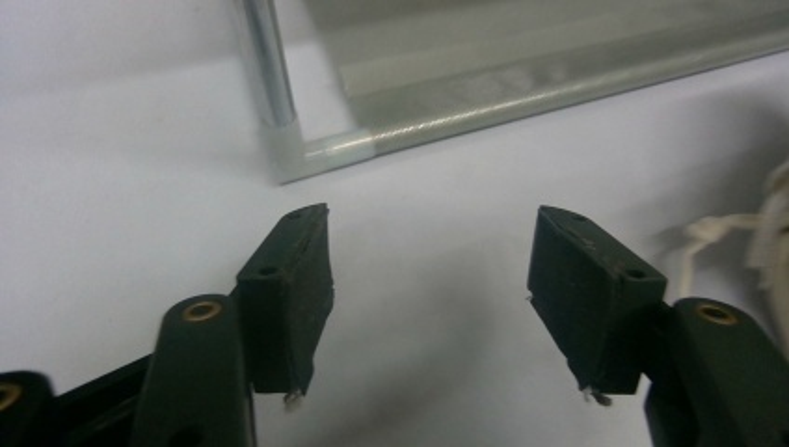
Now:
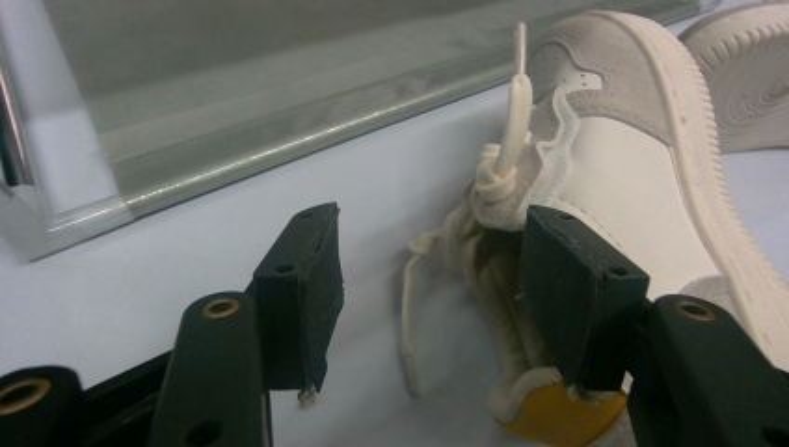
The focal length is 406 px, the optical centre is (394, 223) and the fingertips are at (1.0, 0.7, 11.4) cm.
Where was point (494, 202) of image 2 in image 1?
out of view
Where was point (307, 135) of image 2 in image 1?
[547, 90]
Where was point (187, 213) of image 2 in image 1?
[427, 156]
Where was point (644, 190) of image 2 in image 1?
out of view
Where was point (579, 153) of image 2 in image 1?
out of view
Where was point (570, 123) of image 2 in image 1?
out of view
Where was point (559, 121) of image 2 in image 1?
out of view
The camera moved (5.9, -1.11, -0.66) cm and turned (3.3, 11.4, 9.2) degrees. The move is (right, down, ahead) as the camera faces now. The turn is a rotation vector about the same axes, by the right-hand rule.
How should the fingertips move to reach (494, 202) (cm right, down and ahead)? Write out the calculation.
Same point in image 1: out of view, so can't triangulate
Depth ≈ 11.3 cm
Right of the camera = (x - centre x) × depth / focal length = (494 - 394) × 11.3 / 406 = 2.8 cm
Down from the camera = (y - centre y) × depth / focal length = (202 - 223) × 11.3 / 406 = -0.6 cm
From the fingertips = (right, down, depth) - fingertips = (2.8, -0.6, 11.3) - (1.0, 0.7, 11.4) = (1.8, -1.3, -0.1) cm
Would the fingertips close on that exact spot? maybe
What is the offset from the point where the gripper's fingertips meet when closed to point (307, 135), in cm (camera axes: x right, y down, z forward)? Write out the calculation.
Same point in image 1: (547, 90)
Lens distortion: small
Corrected for the turn = (547, 90) rotated by (-3.3, -11.4, -9.2) degrees = (439, 106)
Shift in x = 439 - 307 = 132 px
Pixels from centre = 439 - 394 = 45 px
Depth = (focal length × move right - pixels from centre × move ahead) / shift = (406 × 5.9 - 45 × (-0.66)) / 132 = (2395.4 - (-29.7)) / 132 = 2425.1 / 132 = 18.4 cm
Right of the camera = (x - centre x) × depth / focal length = (307 - 394) × 18.4 / 406 = -3.9 cm
Down from the camera = (y - centre y) × depth / focal length = (135 - 223) × 18.4 / 406 = -4.0 cm
From the fingertips = (right, down, depth) - fingertips = (-3.9, -4.0, 18.4) - (1.0, 0.7, 11.4) = (-4.9, -4.7, 7.0) cm
Would the fingertips close on that exact spot? no
